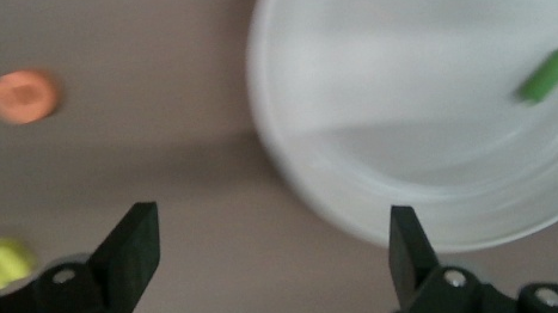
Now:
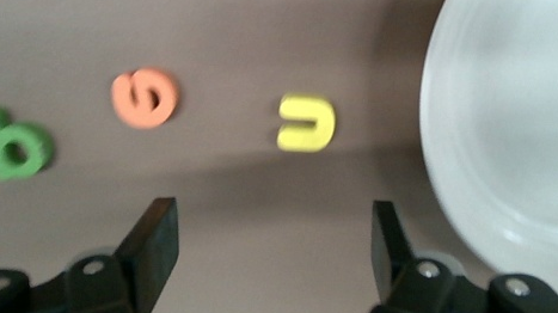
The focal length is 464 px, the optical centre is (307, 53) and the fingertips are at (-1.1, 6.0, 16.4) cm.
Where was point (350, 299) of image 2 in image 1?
[227, 267]
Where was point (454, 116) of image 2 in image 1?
[300, 98]
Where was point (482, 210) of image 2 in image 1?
[342, 181]
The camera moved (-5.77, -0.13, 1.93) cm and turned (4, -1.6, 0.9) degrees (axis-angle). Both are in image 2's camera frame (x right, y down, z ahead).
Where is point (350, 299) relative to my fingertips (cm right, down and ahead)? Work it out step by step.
In image 1: (227, 267)
Lens distortion: small
Corrected for the turn = (227, 267) rotated by (-4, 1.6, -0.9) degrees = (241, 308)
Disparity in x = 241 − 350 = -109 px
Pixels from centre = 241 − 307 = -66 px
Depth = (focal length × move right − pixels from centre × move ahead) / disparity = (464 × (-5.77) − (-66) × 1.93) / (-109) = (-2677.28 − (-127.38)) / (-109) = -2549.9 / (-109) = 23.4 cm
Right of the camera = (x − centre x) × depth / focal length = (350 − 307) × 23.4 / 464 = 2.2 cm
Down from the camera = (y − centre y) × depth / focal length = (299 − 53) × 23.4 / 464 = 12.4 cm
Offset = (right, down, depth) − fingertips = (2.2, 12.4, 23.4) − (-1.1, 6.0, 16.4) = (3.3, 6.4, 7.0) cm
Is that point where the fingertips would close? no
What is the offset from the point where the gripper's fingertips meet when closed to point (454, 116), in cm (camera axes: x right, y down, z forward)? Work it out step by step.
In image 1: (300, 98)
Lens distortion: small
Corrected for the turn = (300, 98) rotated by (-4, 1.6, -0.9) degrees = (314, 131)
Disparity in x = 314 − 454 = -140 px
Pixels from centre = 314 − 307 = 7 px
Depth = (focal length × move right − pixels from centre × move ahead) / disparity = (464 × (-5.77) − 7 × 1.93) / (-140) = (-2677.28 − 13.51) / (-140) = -2690.79 / (-140) = 19.2 cm
Right of the camera = (x − centre x) × depth / focal length = (454 − 307) × 19.2 / 464 = 6.1 cm
Down from the camera = (y − centre y) × depth / focal length = (116 − 53) × 19.2 / 464 = 2.6 cm
Offset = (right, down, depth) − fingertips = (6.1, 2.6, 19.2) − (-1.1, 6.0, 16.4) = (7.2, -3.4, 2.8) cm
Is that point where the fingertips would close? no
